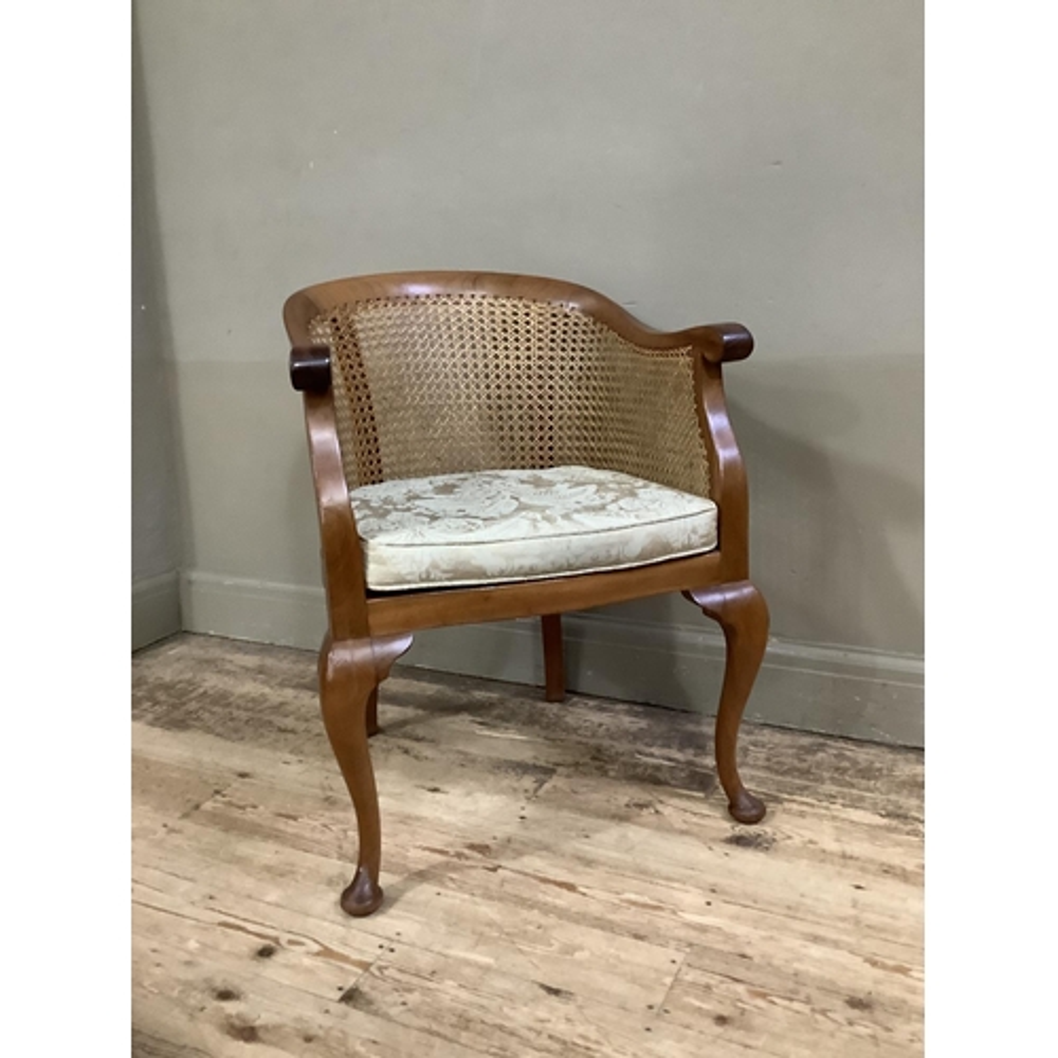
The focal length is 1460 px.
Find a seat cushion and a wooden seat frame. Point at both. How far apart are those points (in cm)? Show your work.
Seat cushion: pixel (521, 525), depth ≈ 175.8 cm
Wooden seat frame: pixel (405, 614), depth ≈ 172.9 cm
Gap in the image plane ≈ 17.4 cm
Depth gap = 175.8 - 172.9 = 2.9 cm
Distance = √(gap in the image plane² + depth gap²) = √(17.4² + 2.9²) = 17.6 cm
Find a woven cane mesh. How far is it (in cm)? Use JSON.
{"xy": [506, 392], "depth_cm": 215.1}
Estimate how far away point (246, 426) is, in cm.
261.2
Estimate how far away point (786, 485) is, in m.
2.181
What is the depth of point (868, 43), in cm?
200.7
